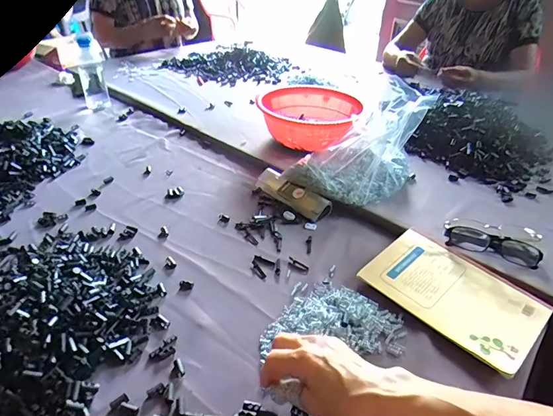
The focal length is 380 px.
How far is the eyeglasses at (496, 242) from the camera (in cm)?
57.2
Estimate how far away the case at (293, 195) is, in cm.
68.2
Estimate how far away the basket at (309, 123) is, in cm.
84.2
